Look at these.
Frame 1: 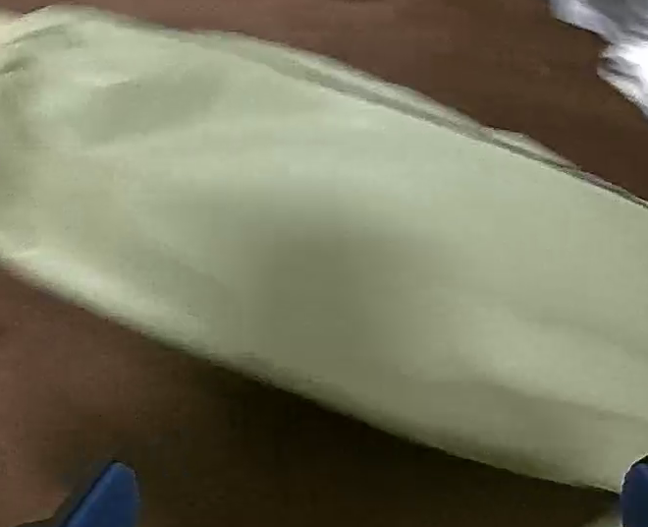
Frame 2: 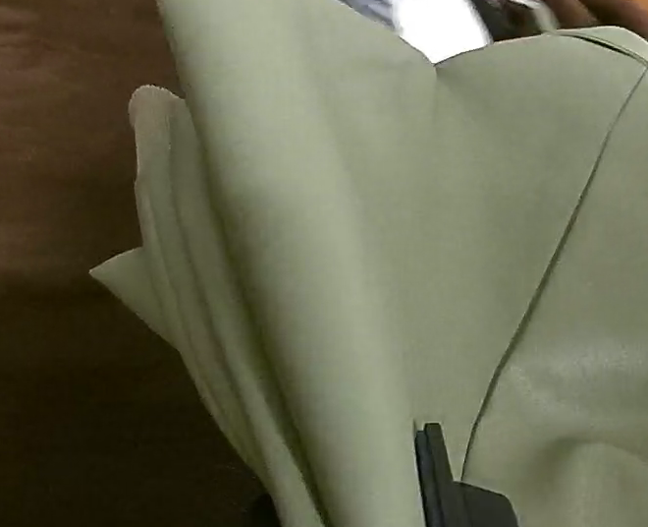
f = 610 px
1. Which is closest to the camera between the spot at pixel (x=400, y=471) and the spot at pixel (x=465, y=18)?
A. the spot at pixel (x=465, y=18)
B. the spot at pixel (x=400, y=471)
B.
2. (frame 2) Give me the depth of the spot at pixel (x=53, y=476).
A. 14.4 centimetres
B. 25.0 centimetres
B.
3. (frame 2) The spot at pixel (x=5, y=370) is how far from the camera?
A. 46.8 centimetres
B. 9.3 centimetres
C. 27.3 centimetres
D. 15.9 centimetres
C.
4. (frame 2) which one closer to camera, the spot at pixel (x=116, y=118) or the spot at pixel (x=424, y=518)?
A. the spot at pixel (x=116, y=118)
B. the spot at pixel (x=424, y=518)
B.
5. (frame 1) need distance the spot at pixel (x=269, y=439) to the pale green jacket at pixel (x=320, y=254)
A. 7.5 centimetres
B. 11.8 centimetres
A.
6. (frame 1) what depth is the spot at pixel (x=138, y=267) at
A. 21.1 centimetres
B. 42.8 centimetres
A.
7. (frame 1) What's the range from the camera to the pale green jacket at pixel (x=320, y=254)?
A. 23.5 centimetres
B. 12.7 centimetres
A.
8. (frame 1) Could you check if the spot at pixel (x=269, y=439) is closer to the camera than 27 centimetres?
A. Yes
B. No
A.
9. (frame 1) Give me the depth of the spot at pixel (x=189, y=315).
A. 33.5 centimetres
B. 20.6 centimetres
B.
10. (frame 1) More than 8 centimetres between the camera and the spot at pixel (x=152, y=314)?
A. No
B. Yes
B.
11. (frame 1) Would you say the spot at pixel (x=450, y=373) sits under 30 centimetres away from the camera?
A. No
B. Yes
B.
